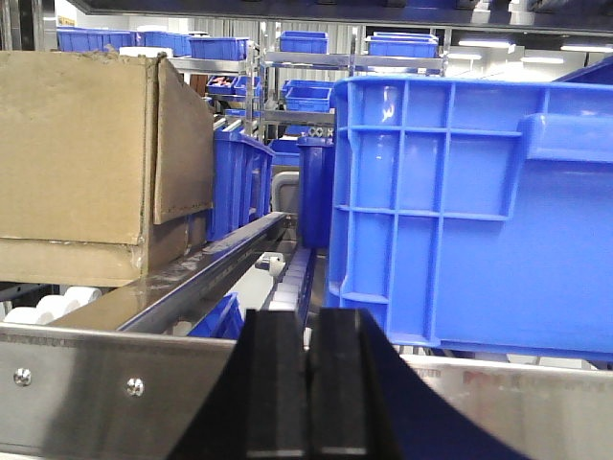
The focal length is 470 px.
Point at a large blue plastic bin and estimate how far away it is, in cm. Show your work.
Pixel: (469, 212)
Endpoints: (468, 350), (479, 80)
Size in the image = sqrt((479 - 468)^2 + (350 - 80)^2) = 270 px
Actual size ≈ 17.6 cm
Depth = focal length * actual size / size in the image = 470 * 17.6 / 270 = 30.6 cm
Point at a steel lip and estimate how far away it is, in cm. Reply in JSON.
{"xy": [85, 374], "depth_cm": 24.2}
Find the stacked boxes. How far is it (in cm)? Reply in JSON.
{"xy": [85, 152], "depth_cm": 39.4}
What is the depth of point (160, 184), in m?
0.414
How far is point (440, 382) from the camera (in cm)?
24.3
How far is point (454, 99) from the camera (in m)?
0.297
